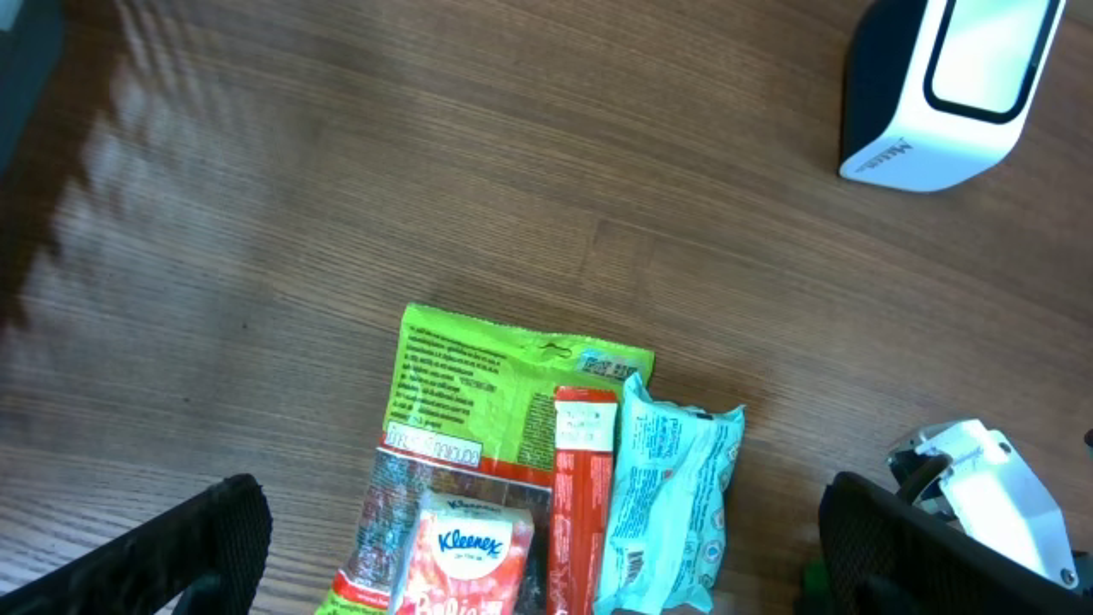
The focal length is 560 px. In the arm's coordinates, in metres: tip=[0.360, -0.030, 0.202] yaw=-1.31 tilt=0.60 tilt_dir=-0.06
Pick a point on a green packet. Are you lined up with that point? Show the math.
Green packet: pixel (496, 369)
Spot straight below the gripper: (464, 415)
Offset right in the image ≈ 0.016 m
Offset up in the image ≈ 0.024 m
Image right, in the arm's axes = (cos(yaw), sin(yaw)) = (cos(-1.31), sin(-1.31)) = (0.258, -0.966)
Image up, in the arm's axes = (-sin(yaw), cos(yaw)) = (0.966, 0.258)
Move = offset right × image right + offset up × image up = 0.016 × (0.258, -0.966) + 0.024 × (0.966, 0.258) = (0.027, -0.009) m
New position = tip + move = (0.360, -0.030) + (0.027, -0.009) = (0.387, -0.039) m
Distance to move = √(0.027² + (-0.009)²) = 0.028 m
Lined up (within 0.02 m)? 0.028 ≥ 0.02, so no
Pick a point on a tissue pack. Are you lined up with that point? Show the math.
Tissue pack: pixel (465, 547)
Spot straight below the gripper: (464, 415)
Offset right in the image ≈ -0.001 m
Offset up in the image ≈ -0.054 m
Image right, in the arm's axes = (cos(yaw), sin(yaw)) = (cos(-1.31), sin(-1.31)) = (0.258, -0.966)
Image up, in the arm's axes = (-sin(yaw), cos(yaw)) = (0.966, 0.258)
Move = offset right × image right + offset up × image up = -0.001 × (0.258, -0.966) + (-0.054) × (0.966, 0.258) = (-0.052, -0.013) m
New position = tip + move = (0.360, -0.030) + (-0.052, -0.013) = (0.308, -0.043) m
Distance to move = √((-0.052)² + (-0.013)²) = 0.054 m
Lined up (within 0.02 m)? 0.054 ≥ 0.02, so no
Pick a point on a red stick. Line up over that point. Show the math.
Red stick: pixel (581, 487)
Spot straight below the gripper: (464, 415)
Offset right in the image ≈ 0.059 m
Offset up in the image ≈ -0.035 m
Image right, in the arm's axes = (cos(yaw), sin(yaw)) = (cos(-1.31), sin(-1.31)) = (0.258, -0.966)
Image up, in the arm's axes = (-sin(yaw), cos(yaw)) = (0.966, 0.258)
Move = offset right × image right + offset up × image up = 0.059 × (0.258, -0.966) + (-0.035) × (0.966, 0.258) = (-0.019, -0.066) m
New position = tip + move = (0.360, -0.030) + (-0.019, -0.066) = (0.341, -0.096) m
Distance to move = √((-0.019)² + (-0.066)²) = 0.069 m
Lined up before the move (within 0.02 m)? 0.069 ≥ 0.02, so no
